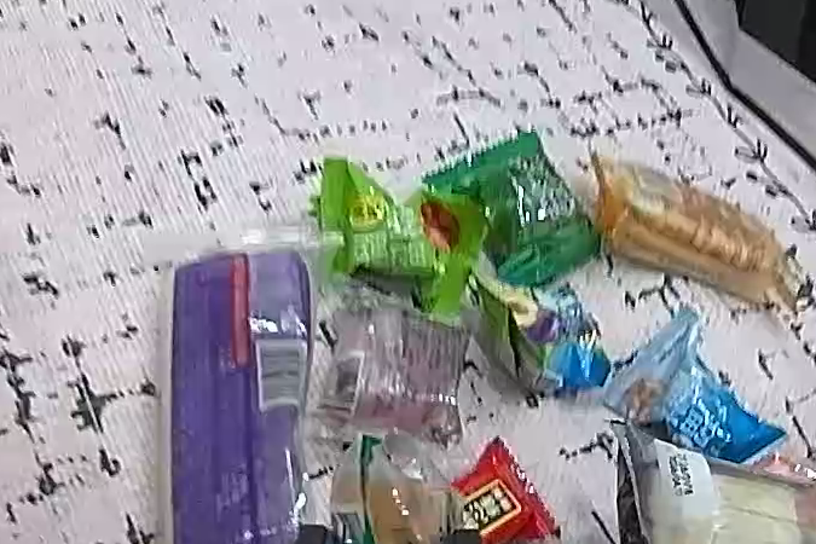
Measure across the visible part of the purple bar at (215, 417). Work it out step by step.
Physical size ~ 3.7 cm
Edges: (168, 416), (300, 419)
Size in pixels = sqrt((300 - 168)**2 + (419 - 416)**2) = 132 px
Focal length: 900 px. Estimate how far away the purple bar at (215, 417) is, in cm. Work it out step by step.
Distance from the camera = focal length * physical size / size in pixels = 900 * 3.7 / 132 = 25.2 cm
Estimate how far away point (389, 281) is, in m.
0.303
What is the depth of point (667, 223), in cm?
32.3
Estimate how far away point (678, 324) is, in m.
0.303
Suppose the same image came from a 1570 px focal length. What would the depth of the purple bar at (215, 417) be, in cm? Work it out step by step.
Distance from the camera = focal length * physical size / size in pixels = 1570 * 3.7 / 132 = 44.0 cm
